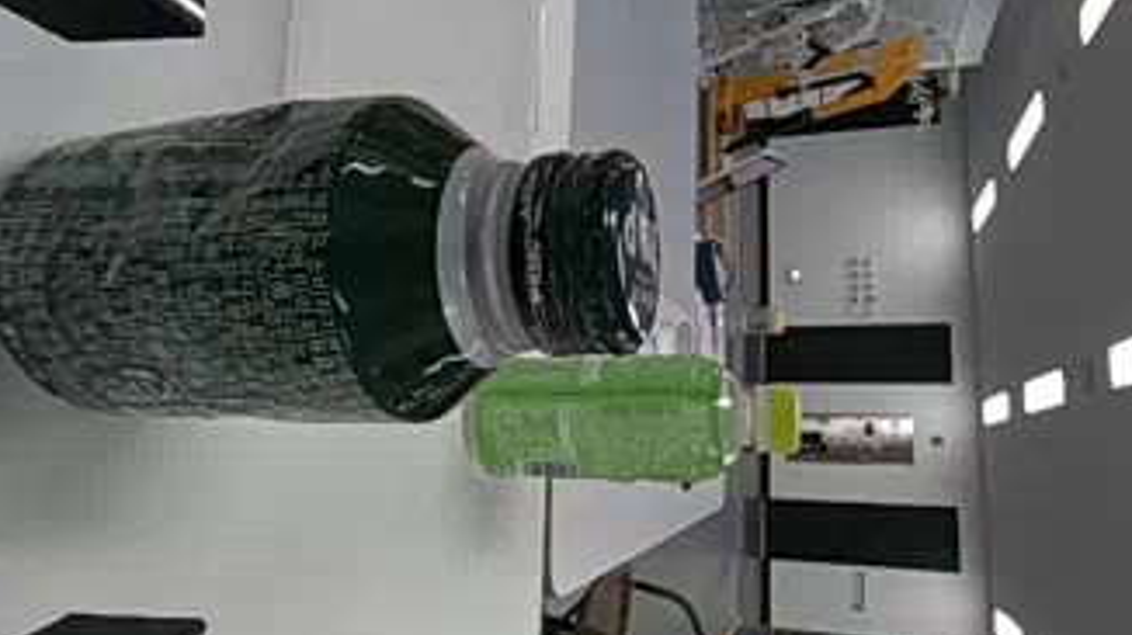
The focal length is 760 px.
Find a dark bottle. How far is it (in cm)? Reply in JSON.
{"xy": [293, 265], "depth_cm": 12.5}
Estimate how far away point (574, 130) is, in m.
0.487
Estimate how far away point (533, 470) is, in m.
0.358
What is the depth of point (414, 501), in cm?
31.2
